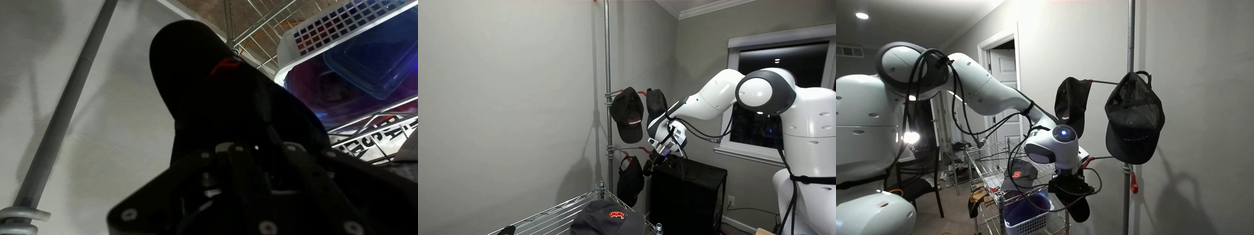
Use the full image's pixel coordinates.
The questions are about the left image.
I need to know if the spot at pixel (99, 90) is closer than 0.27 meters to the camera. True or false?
False
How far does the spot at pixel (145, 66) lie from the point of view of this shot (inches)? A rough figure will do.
The depth is 32 inches.
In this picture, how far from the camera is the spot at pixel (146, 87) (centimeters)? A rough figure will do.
The spot at pixel (146, 87) sits about 76 centimeters away.
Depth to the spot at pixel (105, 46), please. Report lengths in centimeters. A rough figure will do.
74 centimeters or so.
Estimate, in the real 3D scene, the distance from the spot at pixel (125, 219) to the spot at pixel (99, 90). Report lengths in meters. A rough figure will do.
Just about 0.65 meters.
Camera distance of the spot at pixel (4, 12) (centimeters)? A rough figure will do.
It's roughly 60 centimeters from the lens.
